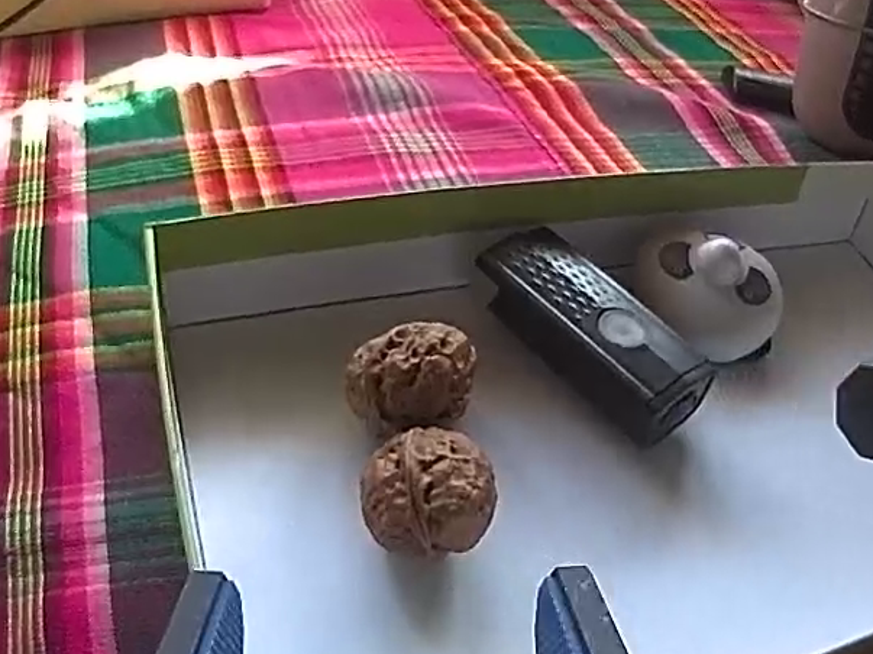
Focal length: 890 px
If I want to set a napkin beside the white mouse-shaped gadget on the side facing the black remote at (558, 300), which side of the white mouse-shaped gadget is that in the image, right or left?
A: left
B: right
A
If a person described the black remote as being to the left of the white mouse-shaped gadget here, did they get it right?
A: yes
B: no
A
